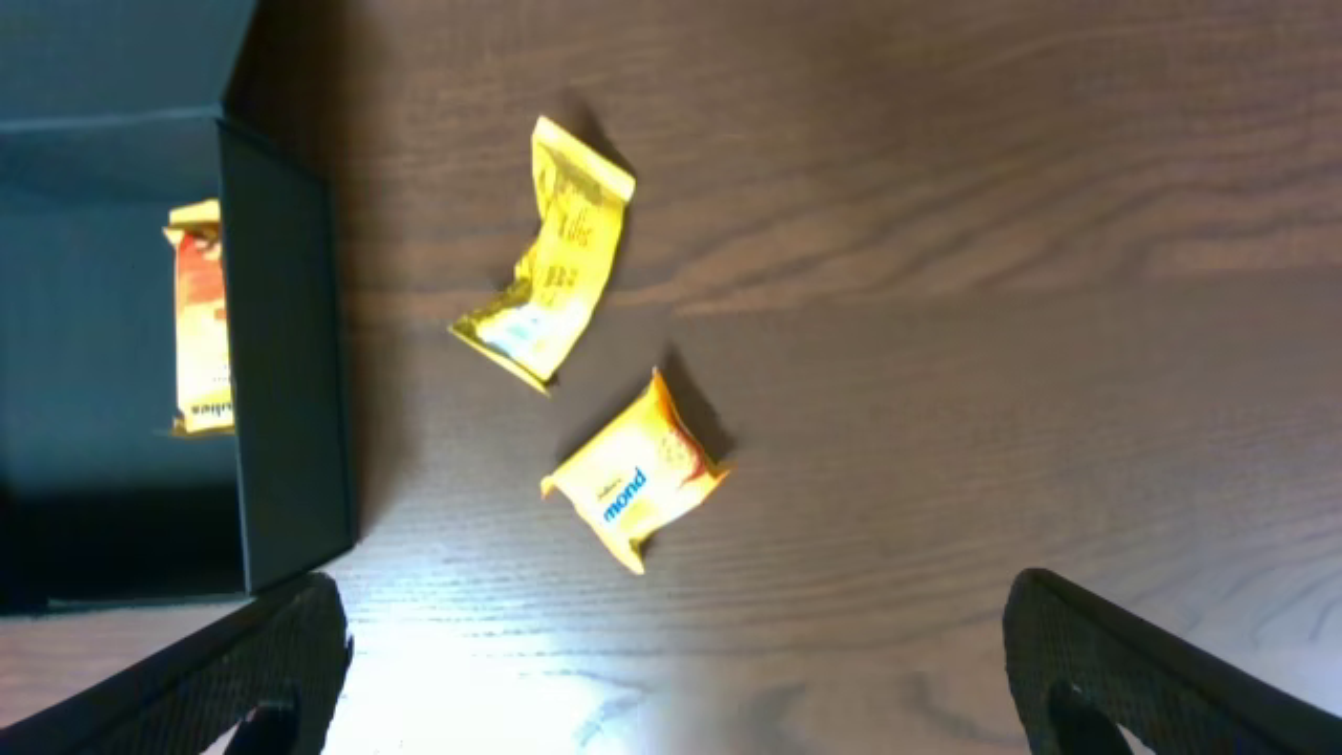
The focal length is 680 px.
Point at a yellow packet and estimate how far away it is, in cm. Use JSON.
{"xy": [525, 328], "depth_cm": 29.3}
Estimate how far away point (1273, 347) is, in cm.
32.5
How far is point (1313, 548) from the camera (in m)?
0.324
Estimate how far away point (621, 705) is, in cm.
32.5
